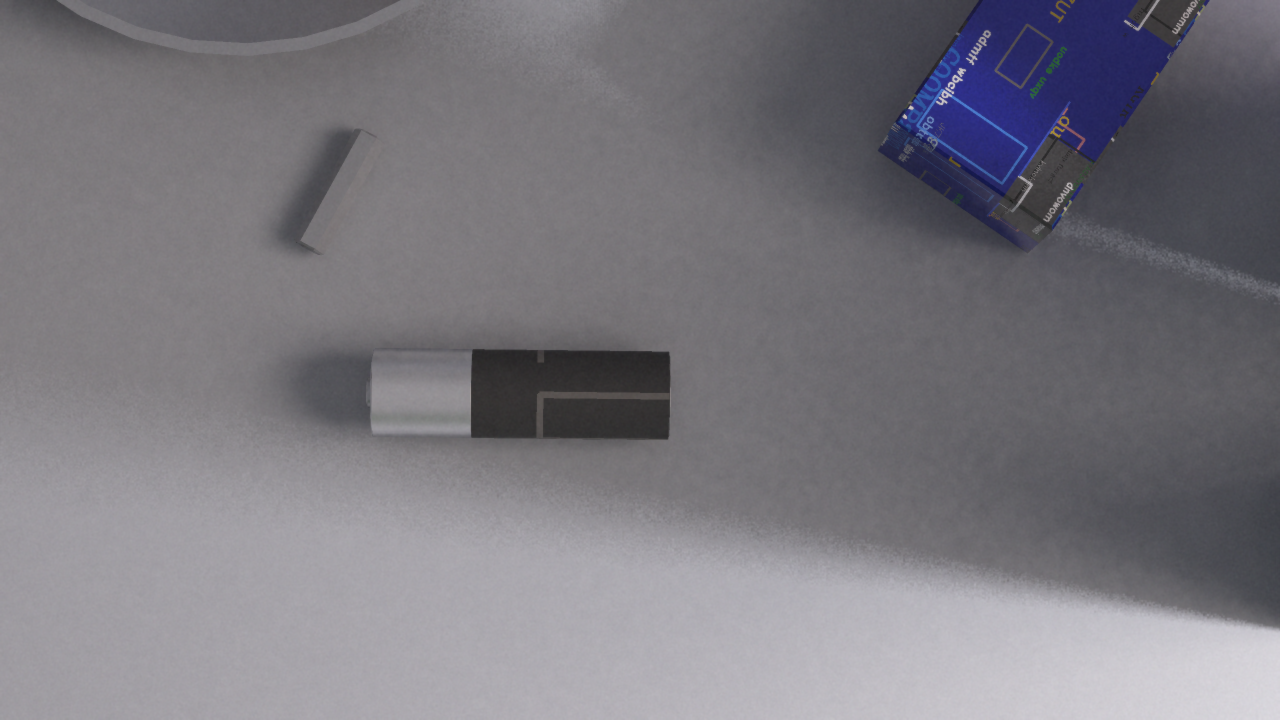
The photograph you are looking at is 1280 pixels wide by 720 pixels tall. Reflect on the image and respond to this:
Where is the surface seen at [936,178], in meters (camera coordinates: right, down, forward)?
(0.070, -0.043, 0.748)

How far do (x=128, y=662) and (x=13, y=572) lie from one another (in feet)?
0.114

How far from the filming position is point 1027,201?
28.40 inches

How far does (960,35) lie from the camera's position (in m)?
0.725

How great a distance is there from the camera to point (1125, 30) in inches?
28.58

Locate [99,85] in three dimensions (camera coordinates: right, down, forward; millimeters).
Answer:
(-130, -66, 759)

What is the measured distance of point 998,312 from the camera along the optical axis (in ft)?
2.491

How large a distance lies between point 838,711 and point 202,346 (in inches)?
6.88

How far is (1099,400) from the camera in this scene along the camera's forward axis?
75.8cm

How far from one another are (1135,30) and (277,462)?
22.5 centimetres

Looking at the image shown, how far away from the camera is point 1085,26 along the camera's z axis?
0.726 meters

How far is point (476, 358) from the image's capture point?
737 mm

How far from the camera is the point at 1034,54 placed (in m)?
0.725

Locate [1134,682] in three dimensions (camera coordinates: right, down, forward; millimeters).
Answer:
(118, 77, 751)

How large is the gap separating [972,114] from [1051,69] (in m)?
0.021

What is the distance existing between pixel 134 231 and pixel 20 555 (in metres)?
0.082

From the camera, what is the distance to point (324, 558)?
749mm

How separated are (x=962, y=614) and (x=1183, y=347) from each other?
0.084 m
